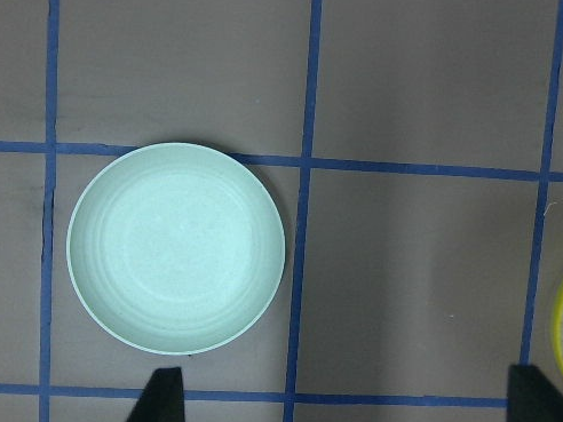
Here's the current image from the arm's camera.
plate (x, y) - (176, 246)
